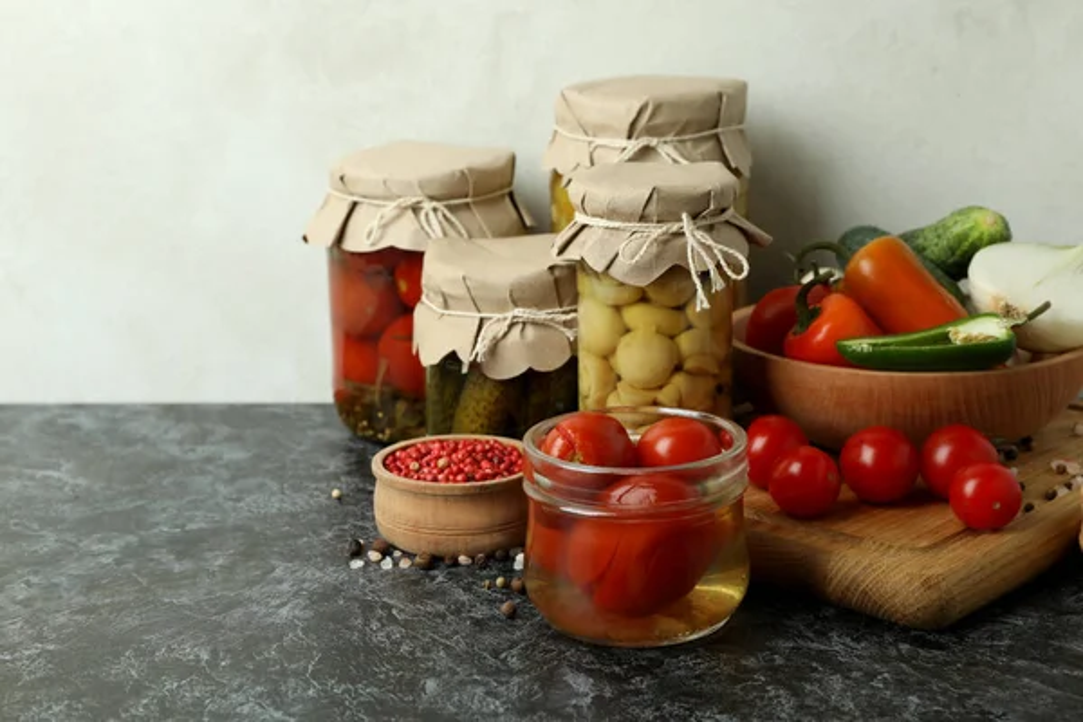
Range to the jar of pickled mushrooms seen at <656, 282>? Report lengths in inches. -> 43.2 in
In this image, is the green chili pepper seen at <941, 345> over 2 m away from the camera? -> nope
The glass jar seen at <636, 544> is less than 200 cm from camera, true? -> yep
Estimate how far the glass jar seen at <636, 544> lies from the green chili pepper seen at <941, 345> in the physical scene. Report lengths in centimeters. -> 22.2 cm
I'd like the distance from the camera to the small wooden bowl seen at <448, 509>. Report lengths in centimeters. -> 110.4 cm
